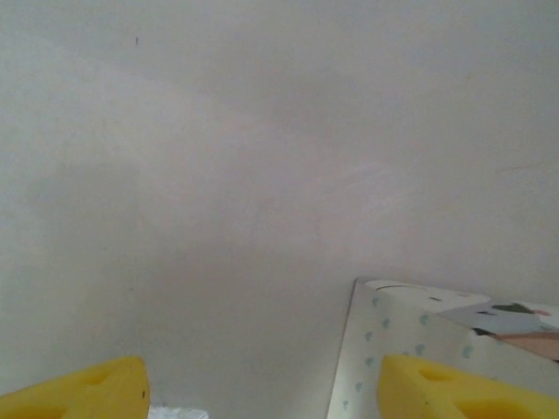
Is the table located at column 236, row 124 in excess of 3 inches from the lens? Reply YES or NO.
YES
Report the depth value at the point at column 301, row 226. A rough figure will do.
15 centimetres or so.
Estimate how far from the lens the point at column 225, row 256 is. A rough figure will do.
That's 14 centimetres.
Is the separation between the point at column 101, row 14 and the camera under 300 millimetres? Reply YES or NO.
YES
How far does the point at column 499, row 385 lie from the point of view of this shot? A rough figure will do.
Close to 8 centimetres.
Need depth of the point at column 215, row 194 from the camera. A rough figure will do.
Roughly 14 centimetres from the viewpoint.
